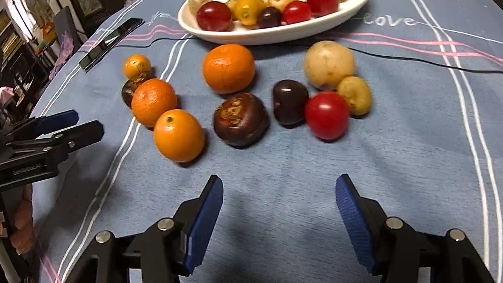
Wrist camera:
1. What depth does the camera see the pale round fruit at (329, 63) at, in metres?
0.161 metres
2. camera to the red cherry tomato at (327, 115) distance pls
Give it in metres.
0.141 metres
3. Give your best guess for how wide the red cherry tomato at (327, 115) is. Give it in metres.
0.029 metres
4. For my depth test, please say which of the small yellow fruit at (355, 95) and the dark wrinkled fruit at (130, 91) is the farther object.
the dark wrinkled fruit
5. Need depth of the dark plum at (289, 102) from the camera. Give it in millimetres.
155 millimetres
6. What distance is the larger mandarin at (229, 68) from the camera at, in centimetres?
17.3 centimetres
